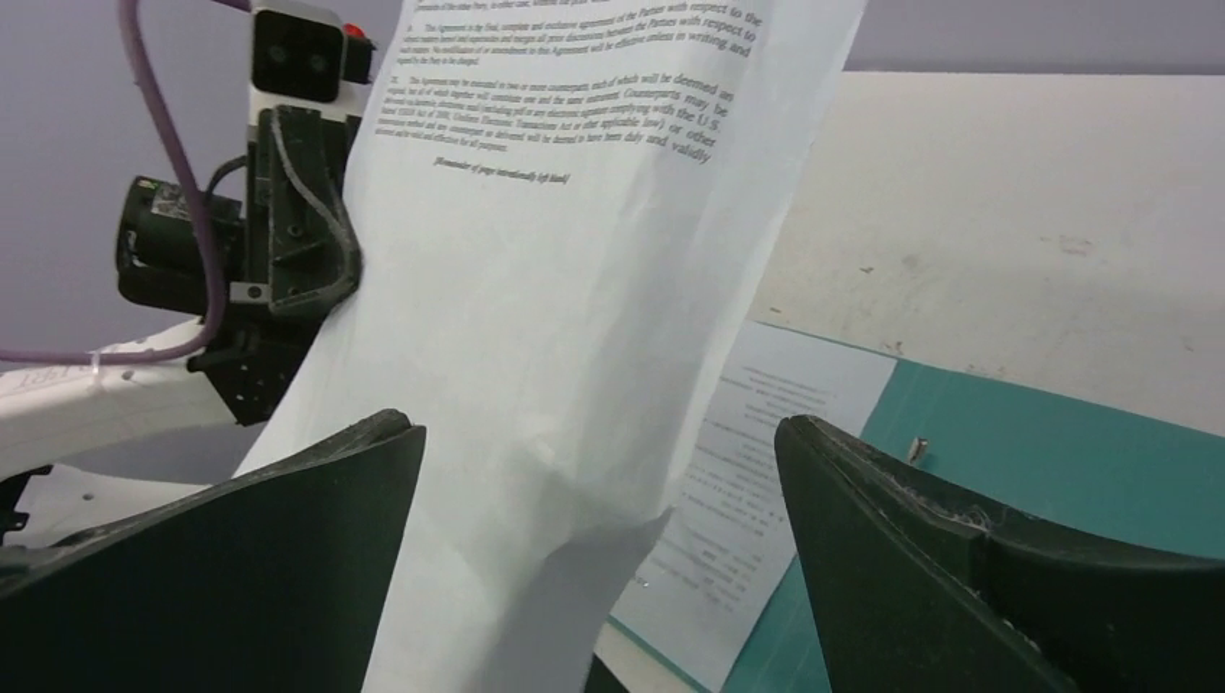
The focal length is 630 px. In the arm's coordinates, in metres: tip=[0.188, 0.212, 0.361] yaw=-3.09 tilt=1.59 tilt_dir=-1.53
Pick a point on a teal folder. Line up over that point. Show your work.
Teal folder: pixel (1111, 472)
Going straight down, the gripper lands at: (628, 454)
Offset right in the image ~ 0.170 m
Offset up in the image ~ 0.115 m (measured in the arm's xy plane; from this camera angle, the point appears below the landing spot)
Image right, in the arm's axes = (cos(yaw), sin(yaw)) = (cos(-3.09), sin(-3.09)) = (-0.999, -0.052)
Image up, in the arm's axes = (-sin(yaw), cos(yaw)) = (0.052, -0.999)
Move = offset right * image right + offset up * image up = 0.170 * (-0.999, -0.052) + 0.115 * (0.052, -0.999) = (-0.164, -0.124) m
Goal = tip + move = (0.188, 0.212) + (-0.164, -0.124) = (0.024, 0.088) m
Length of the move = sqrt((-0.164)**2 + (-0.124)**2) = 0.206 m
Already lined up (within 0.02 m)? 0.206 >= 0.02, so no
